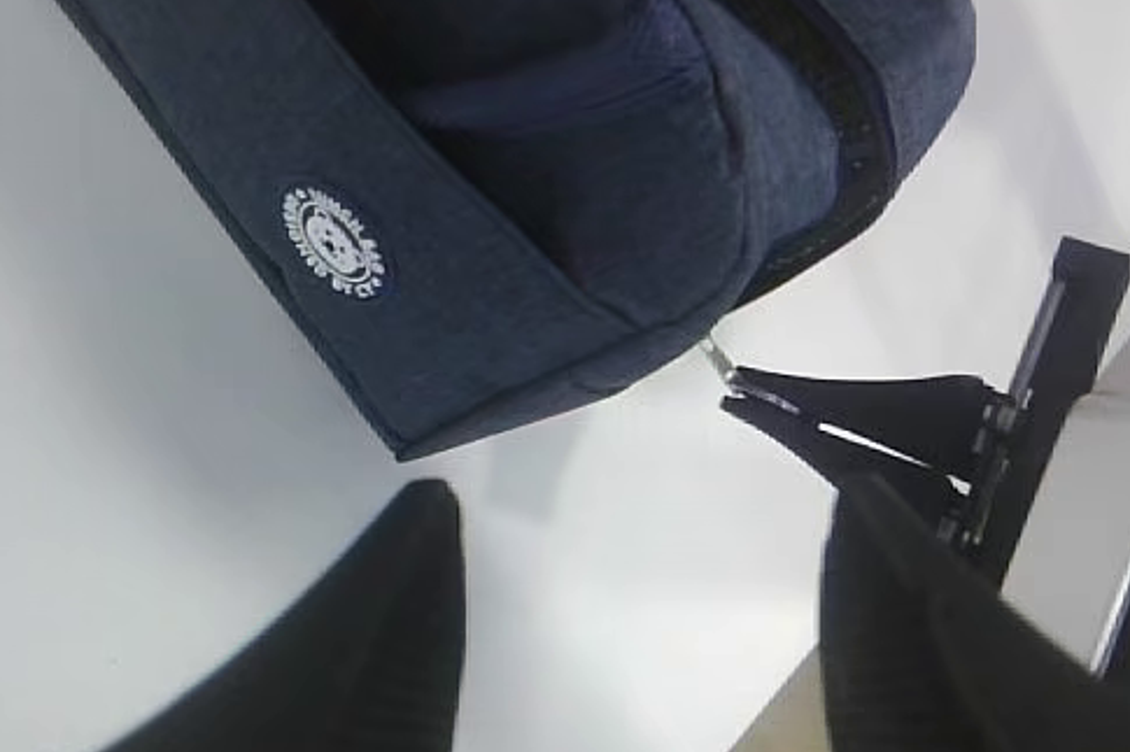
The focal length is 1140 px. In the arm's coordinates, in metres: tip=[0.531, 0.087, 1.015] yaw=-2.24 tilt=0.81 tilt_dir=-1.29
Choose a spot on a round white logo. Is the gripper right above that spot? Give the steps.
Round white logo: pixel (332, 243)
Going straight down, the gripper lands at: (172, 570)
Error right in the image ≈ 0.018 m
Error up in the image ≈ 0.085 m
Image right, in the arm's axes = (cos(yaw), sin(yaw)) = (cos(-2.24), sin(-2.24)) = (-0.620, -0.784)
Image up, in the arm's axes = (-sin(yaw), cos(yaw)) = (0.784, -0.620)
Move = error right · image right + error up · image up = 0.018 · (-0.620, -0.784) + 0.085 · (0.784, -0.620) = (0.055, -0.067) m
Goal = tip + move = (0.531, 0.087) + (0.055, -0.067) = (0.586, 0.020) m
Length of the move = √(0.055² + (-0.067)²) = 0.087 m
Lined up (within 0.02 m)? 0.087 ≥ 0.02, so no
